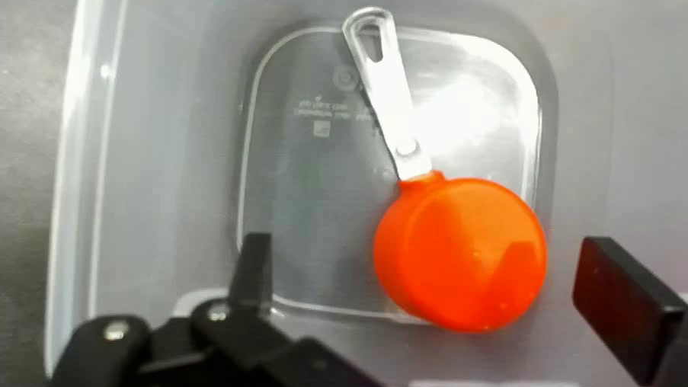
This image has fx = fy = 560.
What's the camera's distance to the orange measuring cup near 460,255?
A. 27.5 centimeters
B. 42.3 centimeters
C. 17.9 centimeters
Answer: C
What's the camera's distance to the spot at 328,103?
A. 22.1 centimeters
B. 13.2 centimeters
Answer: A
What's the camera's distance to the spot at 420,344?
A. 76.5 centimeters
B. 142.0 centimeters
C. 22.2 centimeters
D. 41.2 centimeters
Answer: C
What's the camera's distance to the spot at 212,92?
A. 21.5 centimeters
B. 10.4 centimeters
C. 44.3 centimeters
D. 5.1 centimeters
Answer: A
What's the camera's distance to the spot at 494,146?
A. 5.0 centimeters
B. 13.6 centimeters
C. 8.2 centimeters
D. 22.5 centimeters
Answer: D
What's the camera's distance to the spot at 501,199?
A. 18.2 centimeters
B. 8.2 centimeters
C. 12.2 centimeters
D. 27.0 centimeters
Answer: A
